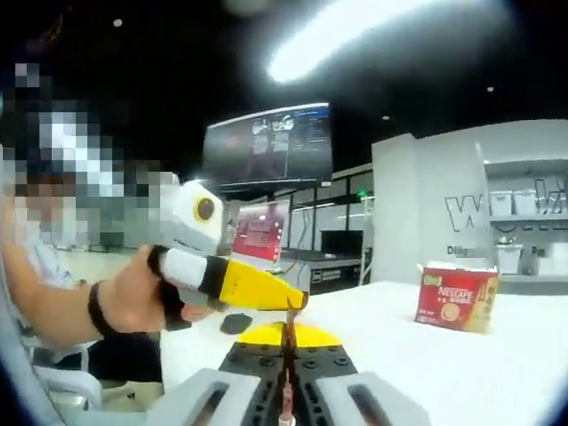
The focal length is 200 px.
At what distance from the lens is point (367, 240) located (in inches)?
100.09

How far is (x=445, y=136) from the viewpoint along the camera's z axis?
202.7 centimetres

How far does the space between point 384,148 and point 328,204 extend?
203.6 centimetres

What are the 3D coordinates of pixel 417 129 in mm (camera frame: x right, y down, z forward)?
(1870, -1234, 2231)

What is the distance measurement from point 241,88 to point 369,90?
148.9cm

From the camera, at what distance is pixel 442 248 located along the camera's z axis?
199.8 centimetres

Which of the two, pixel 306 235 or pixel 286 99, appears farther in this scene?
pixel 306 235

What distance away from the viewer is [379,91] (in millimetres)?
1828

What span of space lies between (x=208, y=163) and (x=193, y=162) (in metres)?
3.455

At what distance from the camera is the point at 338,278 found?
2.458 m

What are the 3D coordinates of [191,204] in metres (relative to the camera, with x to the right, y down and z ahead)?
(-0.088, -0.009, 0.179)

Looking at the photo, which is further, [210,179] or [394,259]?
[394,259]

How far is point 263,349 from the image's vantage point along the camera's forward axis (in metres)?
0.074

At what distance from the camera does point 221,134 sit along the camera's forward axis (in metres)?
0.879

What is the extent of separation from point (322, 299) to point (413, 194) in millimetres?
2256

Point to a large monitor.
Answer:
[268, 144]

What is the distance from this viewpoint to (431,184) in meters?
2.232

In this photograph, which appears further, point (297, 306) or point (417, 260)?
point (417, 260)
